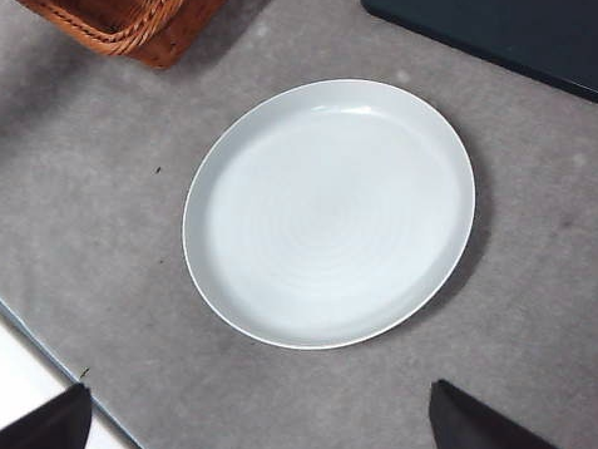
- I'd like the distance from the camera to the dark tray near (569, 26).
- 35 centimetres
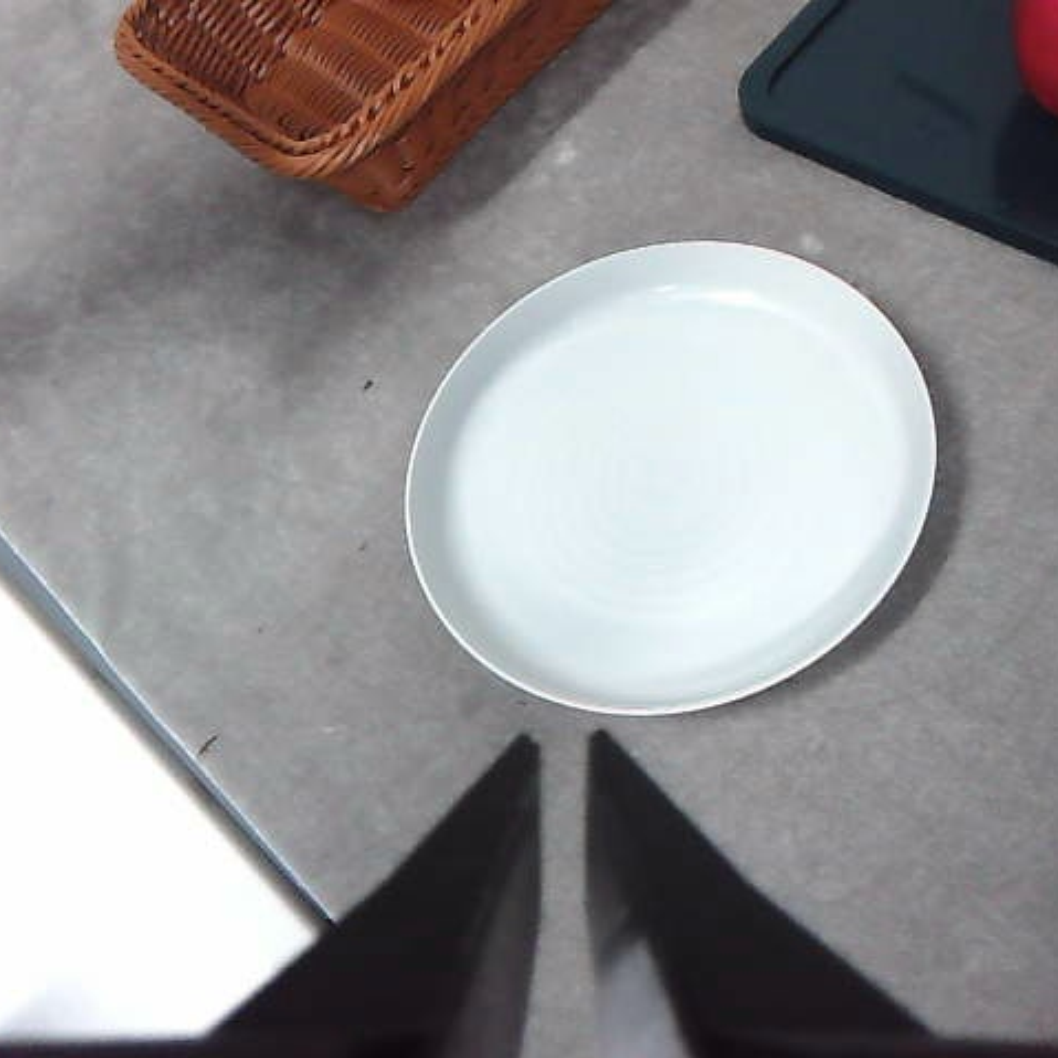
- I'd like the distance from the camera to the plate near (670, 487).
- 36 centimetres
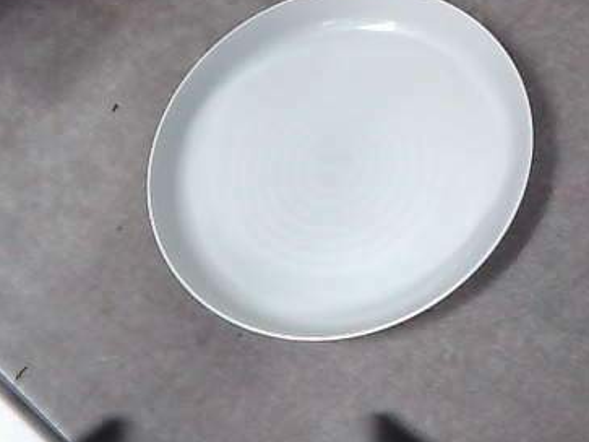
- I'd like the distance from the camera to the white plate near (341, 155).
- 36 centimetres
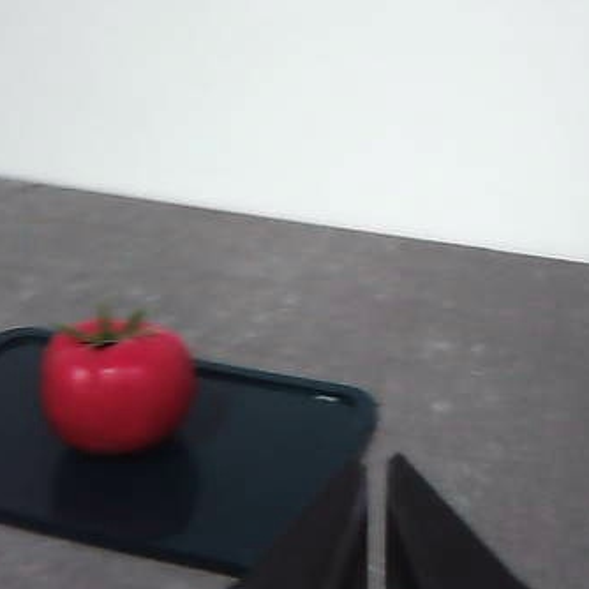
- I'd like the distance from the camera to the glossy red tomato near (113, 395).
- 41 centimetres
